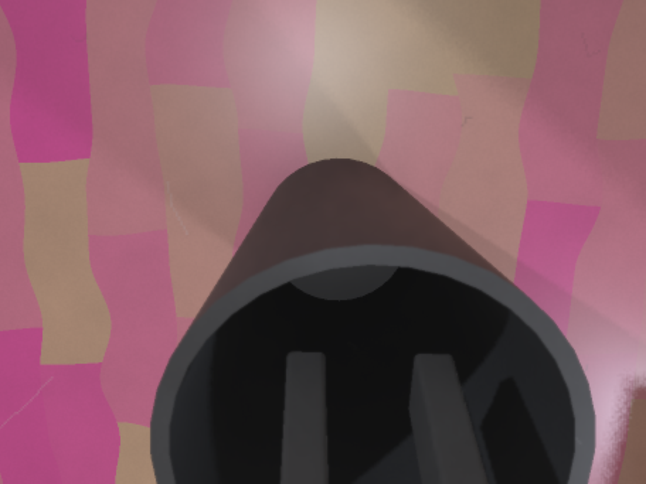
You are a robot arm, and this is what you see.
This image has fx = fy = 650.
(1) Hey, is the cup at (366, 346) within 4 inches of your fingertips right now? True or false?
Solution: true
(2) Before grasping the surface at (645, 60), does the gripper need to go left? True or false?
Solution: false
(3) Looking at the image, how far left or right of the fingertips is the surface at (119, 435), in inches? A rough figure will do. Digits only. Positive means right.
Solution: -3
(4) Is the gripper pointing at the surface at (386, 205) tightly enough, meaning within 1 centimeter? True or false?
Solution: false
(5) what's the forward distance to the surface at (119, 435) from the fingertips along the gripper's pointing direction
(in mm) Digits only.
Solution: 75
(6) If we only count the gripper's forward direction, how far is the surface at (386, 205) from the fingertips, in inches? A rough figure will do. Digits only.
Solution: 1
